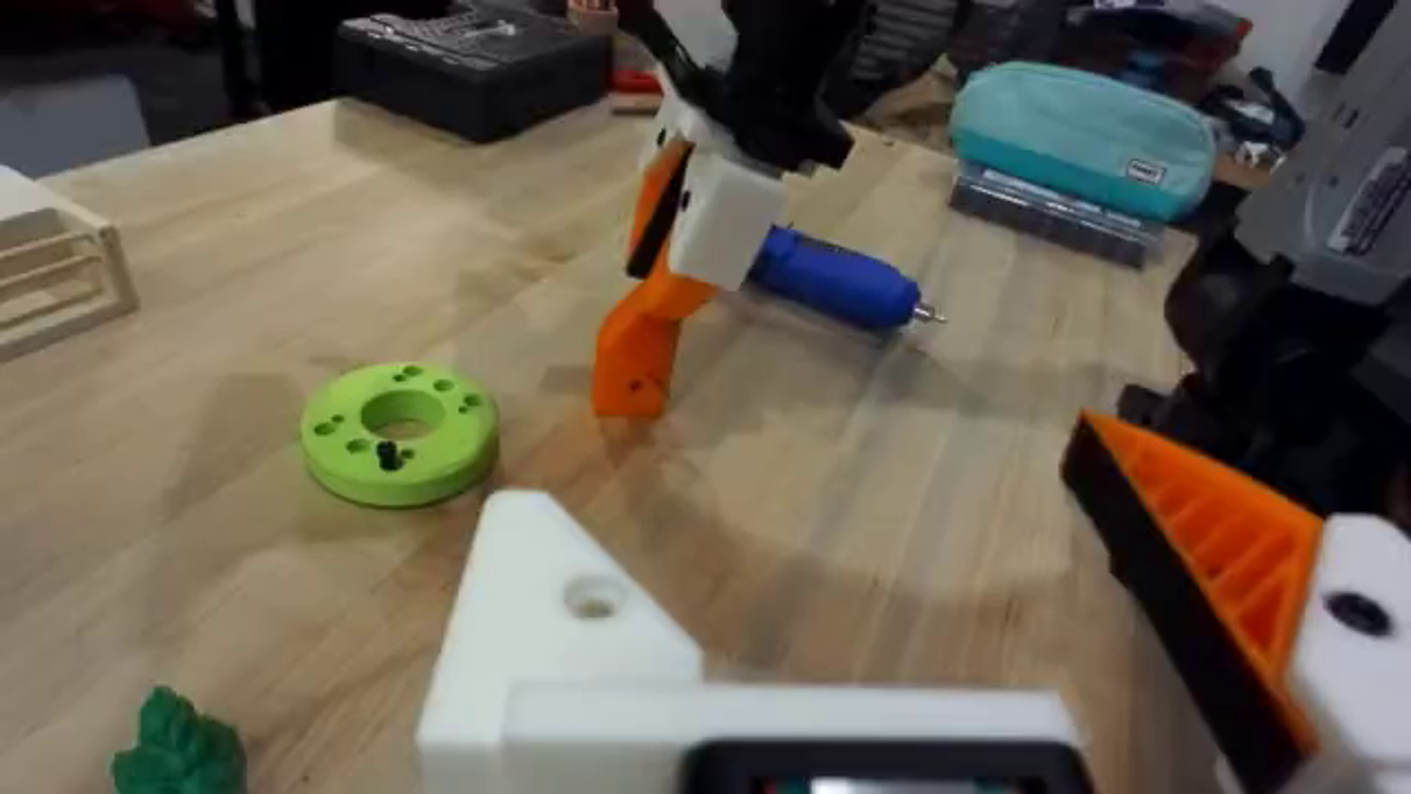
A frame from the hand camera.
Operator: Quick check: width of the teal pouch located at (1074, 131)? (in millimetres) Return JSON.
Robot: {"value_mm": 111}
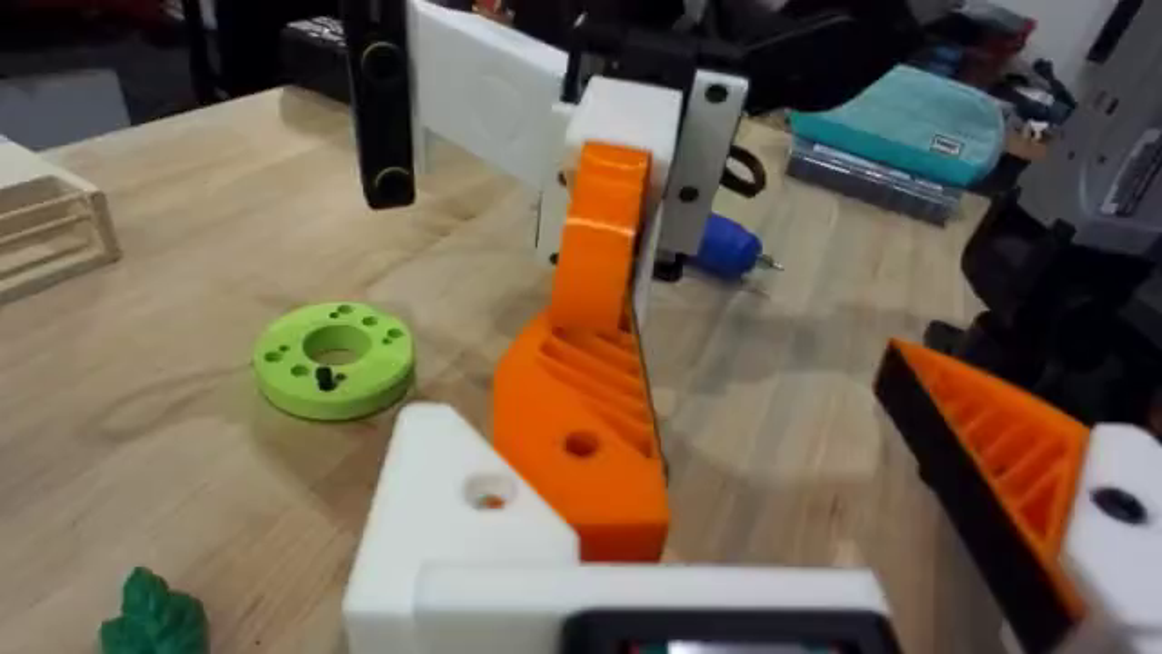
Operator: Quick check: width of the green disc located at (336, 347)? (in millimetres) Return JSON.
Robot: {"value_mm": 84}
